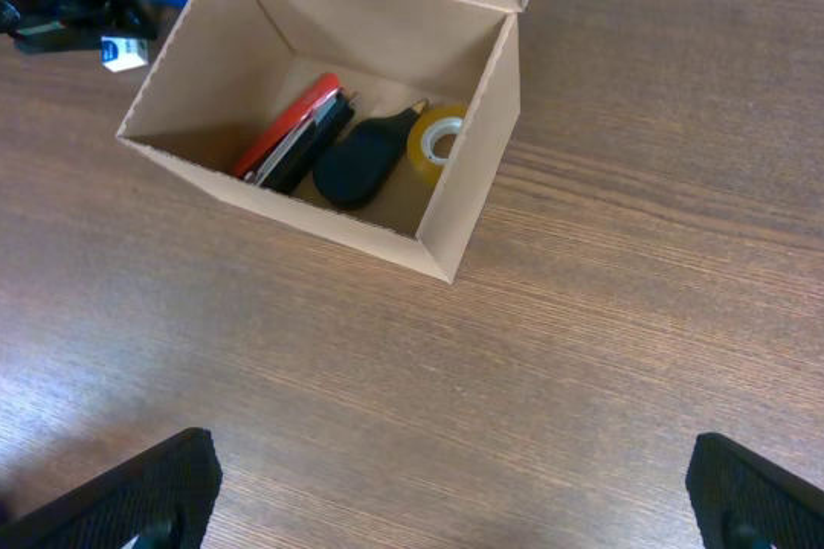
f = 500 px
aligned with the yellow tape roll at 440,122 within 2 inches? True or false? True.
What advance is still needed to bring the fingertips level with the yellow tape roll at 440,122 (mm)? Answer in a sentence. The fingertips would draw level with the yellow tape roll at 440,122 after a forward move of 281 millimetres.
